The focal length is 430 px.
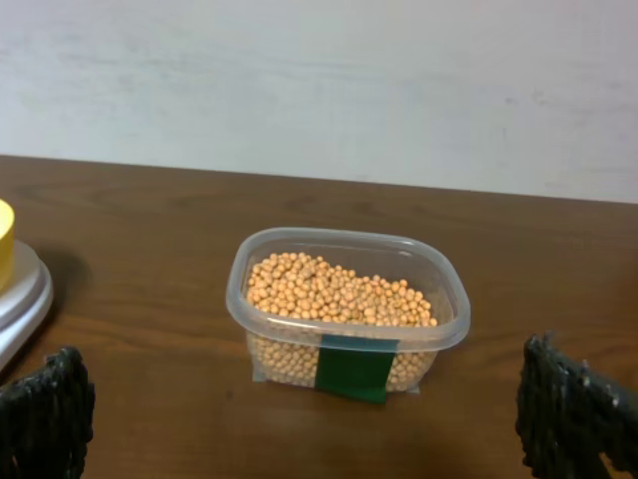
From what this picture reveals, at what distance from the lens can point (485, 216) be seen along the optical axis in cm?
54.5

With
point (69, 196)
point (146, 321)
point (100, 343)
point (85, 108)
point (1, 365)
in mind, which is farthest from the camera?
point (85, 108)

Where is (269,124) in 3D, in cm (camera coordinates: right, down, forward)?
(-6.6, -15.2, 56.9)

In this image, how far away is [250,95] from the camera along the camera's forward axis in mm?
549

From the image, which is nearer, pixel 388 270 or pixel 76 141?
pixel 388 270

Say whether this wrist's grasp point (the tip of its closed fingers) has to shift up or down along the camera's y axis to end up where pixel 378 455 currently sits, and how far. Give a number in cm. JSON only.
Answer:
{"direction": "down", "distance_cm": 9.5}

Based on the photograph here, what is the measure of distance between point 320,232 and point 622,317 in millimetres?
279

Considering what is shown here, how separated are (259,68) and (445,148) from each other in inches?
10.44

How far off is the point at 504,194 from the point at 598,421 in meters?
0.585

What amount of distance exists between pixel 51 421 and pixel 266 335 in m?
0.180

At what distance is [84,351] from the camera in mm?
310

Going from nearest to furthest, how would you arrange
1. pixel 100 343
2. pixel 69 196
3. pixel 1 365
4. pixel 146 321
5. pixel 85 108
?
pixel 1 365 < pixel 100 343 < pixel 146 321 < pixel 69 196 < pixel 85 108

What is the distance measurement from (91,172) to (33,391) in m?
0.579

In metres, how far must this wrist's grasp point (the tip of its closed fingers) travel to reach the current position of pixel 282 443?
0.191

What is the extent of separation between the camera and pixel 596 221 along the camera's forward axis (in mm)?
556

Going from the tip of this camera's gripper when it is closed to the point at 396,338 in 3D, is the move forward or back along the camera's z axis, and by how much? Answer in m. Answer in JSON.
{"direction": "forward", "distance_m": 0.158}

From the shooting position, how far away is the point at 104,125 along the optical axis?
56.8cm

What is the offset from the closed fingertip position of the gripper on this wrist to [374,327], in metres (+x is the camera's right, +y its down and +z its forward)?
(0.038, 0.018, 0.163)

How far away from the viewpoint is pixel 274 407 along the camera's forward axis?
28.4 cm

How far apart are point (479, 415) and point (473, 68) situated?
0.414 metres

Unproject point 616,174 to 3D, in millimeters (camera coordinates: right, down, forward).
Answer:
(406, -88, 607)

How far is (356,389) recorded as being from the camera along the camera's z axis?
290 millimetres

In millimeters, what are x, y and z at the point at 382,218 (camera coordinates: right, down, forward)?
(74, -25, 518)

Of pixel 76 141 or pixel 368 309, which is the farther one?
pixel 76 141

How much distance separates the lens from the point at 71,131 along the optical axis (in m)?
0.570

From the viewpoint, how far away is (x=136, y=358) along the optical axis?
12.17 inches

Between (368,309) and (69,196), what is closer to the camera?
(368,309)
